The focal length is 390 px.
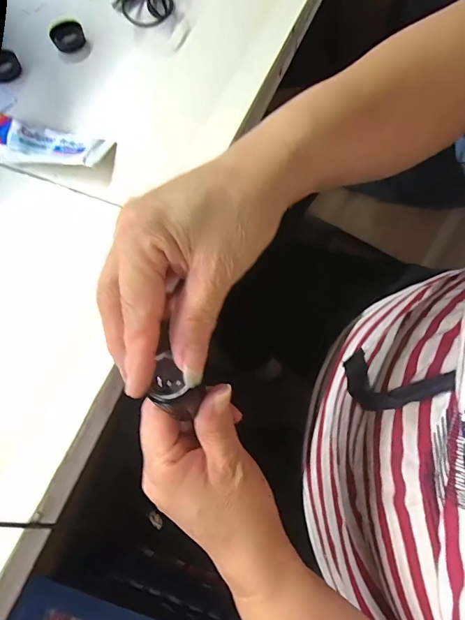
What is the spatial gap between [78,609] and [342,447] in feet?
1.107

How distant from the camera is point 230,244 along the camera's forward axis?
17.4cm

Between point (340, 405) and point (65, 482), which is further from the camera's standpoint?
point (340, 405)

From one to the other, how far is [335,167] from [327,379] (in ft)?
0.787

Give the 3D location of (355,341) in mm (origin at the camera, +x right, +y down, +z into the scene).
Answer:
(121, 31, 382)

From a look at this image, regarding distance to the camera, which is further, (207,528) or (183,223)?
(207,528)

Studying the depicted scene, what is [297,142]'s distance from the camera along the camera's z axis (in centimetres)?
18.6

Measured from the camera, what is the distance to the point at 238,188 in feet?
0.562

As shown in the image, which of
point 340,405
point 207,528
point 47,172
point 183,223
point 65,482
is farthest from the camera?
point 340,405

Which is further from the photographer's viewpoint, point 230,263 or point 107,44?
point 107,44

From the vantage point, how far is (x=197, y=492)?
20.2cm

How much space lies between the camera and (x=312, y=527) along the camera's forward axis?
35.0 cm

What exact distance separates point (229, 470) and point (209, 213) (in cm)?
13.3

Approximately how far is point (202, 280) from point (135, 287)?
0.098 feet

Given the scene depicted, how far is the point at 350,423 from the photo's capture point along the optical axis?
31.6 centimetres

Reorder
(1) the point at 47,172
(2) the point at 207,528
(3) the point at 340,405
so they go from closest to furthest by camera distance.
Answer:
(2) the point at 207,528 → (1) the point at 47,172 → (3) the point at 340,405

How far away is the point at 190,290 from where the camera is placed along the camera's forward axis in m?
0.181

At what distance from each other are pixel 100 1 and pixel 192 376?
1.287 feet

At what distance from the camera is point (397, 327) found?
0.342 m

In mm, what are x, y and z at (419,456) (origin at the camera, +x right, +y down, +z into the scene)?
(119, 93, 248)

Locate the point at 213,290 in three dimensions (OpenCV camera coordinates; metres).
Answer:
(-0.009, -0.009, 0.179)

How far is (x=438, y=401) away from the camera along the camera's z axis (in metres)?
0.251

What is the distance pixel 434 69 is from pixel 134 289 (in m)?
0.219
